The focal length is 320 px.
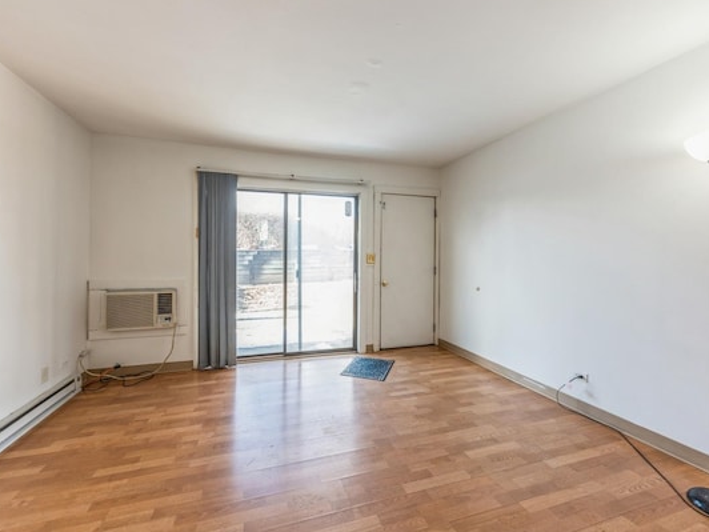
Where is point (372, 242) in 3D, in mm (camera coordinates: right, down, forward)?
(213, -320, 4354)

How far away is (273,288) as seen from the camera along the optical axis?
3.93 metres

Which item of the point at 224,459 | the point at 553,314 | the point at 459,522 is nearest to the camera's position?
the point at 459,522

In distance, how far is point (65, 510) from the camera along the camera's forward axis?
4.81ft

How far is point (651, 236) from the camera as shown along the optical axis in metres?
2.36

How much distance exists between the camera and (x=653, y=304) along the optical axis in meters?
2.34

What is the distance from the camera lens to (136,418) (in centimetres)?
239

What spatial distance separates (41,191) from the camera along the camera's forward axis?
94.7 inches

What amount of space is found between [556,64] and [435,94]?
78 cm

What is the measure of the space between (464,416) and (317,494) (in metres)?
1.44

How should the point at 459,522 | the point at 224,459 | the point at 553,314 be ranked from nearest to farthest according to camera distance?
1. the point at 459,522
2. the point at 224,459
3. the point at 553,314

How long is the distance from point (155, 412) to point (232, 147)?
2.83m

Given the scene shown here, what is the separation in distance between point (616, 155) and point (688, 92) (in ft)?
1.54

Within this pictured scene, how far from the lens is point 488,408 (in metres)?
2.81

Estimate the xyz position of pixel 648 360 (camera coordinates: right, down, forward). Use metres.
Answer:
(2.02, 0.66, 2.36)

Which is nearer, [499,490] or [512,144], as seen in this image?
[499,490]

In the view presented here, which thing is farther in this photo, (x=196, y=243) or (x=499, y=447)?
(x=196, y=243)

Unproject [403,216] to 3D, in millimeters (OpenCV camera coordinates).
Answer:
(650, -687, 4549)

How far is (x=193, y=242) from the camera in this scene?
3491 mm

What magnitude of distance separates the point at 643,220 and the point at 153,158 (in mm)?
4406

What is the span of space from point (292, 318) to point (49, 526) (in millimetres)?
2797

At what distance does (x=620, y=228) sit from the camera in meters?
2.53

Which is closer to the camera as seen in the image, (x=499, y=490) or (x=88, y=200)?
(x=499, y=490)
